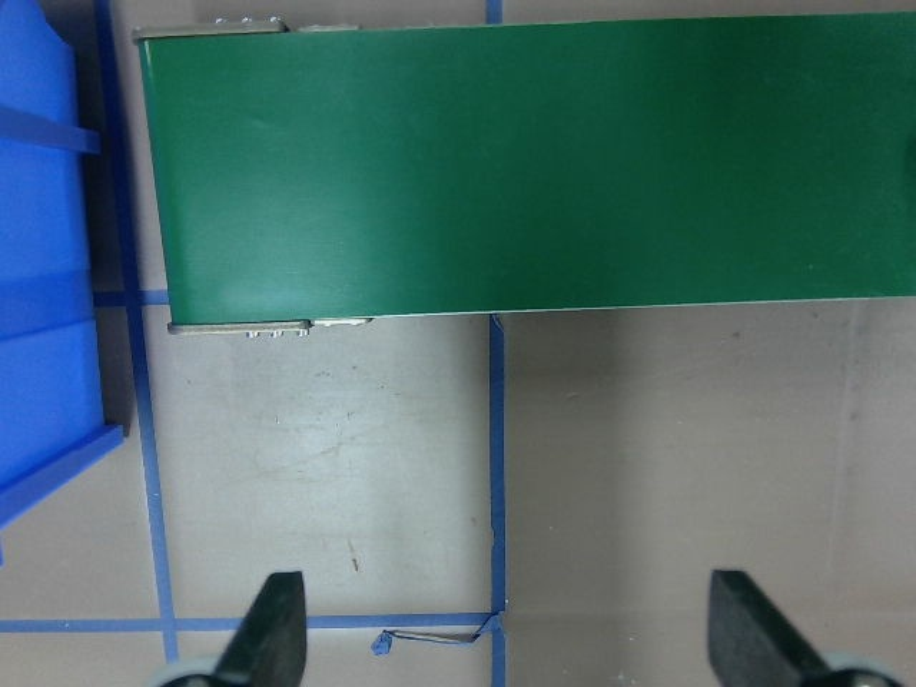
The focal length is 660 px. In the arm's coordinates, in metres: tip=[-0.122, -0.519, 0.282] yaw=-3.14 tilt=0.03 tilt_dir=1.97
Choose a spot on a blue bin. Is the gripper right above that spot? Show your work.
Blue bin: at (55, 432)
Where the gripper would land: (478, 371)
Offset right in the picture ~ -0.252 m
Offset up in the picture ~ -0.020 m
Picture right, in the arm's axes = (cos(yaw), sin(yaw)) = (cos(-3.14), sin(-3.14)) = (-1.000, -0.002)
Picture up, in the arm's axes = (-sin(yaw), cos(yaw)) = (0.002, -1.000)
Move = offset right * picture right + offset up * picture up = -0.252 * (-1.000, -0.002) + (-0.020) * (0.002, -1.000) = (0.252, 0.021) m
Target = tip + move = (-0.122, -0.519) + (0.252, 0.021) = (0.130, -0.498) m
Length of the move = sqrt(0.252**2 + 0.021**2) = 0.253 m
Lined up (within 0.02 m)? 0.253 >= 0.02, so no
